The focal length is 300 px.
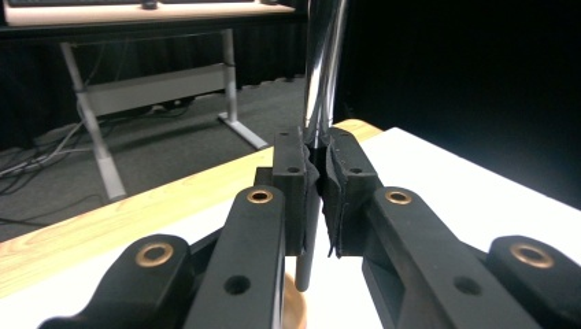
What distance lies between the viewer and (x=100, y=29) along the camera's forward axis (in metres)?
0.842

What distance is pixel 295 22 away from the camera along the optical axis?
1241 mm

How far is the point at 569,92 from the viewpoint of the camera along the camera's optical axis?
0.673m

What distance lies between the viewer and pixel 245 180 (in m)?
0.444

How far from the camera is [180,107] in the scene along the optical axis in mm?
2133

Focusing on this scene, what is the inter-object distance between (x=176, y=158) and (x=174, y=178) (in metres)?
0.190

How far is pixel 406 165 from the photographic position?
18.54 inches

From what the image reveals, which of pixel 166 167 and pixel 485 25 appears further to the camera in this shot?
pixel 166 167

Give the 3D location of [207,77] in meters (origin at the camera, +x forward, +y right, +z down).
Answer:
(1.765, -0.485, -0.515)

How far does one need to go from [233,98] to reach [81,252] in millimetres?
1609

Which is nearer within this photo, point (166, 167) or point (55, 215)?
point (55, 215)

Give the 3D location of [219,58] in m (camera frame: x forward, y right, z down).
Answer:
(2.045, -0.478, -0.730)

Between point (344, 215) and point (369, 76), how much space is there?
4.258 ft

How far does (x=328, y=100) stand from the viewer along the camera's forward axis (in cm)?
10.0

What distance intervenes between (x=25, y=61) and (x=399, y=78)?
1786 millimetres

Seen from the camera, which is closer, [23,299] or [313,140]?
[313,140]

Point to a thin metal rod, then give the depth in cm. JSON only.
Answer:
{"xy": [325, 62], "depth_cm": 9.3}

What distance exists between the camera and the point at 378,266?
79 mm
